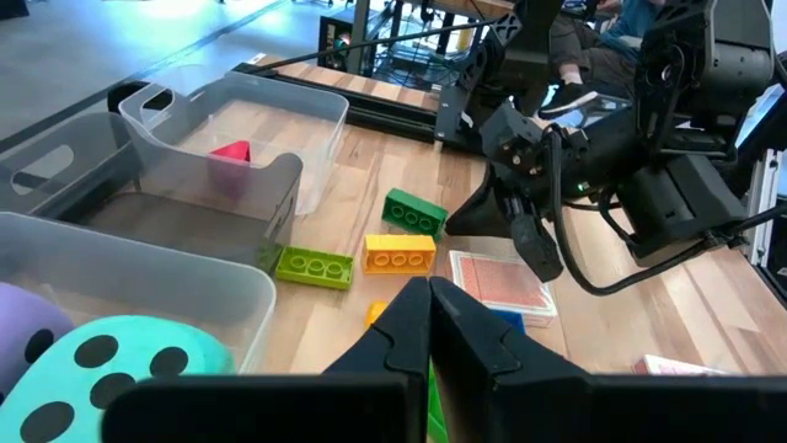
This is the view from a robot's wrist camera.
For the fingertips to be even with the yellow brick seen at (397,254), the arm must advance 23 cm.
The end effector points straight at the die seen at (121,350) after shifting 14 cm to the left and 7 cm down.
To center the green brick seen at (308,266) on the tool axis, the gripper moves 9 cm to the left and 10 cm down.
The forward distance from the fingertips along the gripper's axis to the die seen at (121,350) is 6 cm.
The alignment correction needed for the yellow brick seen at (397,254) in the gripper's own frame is 1 cm to the left and 9 cm down.
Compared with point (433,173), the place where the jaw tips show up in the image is lower.
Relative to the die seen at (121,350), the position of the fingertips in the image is higher.
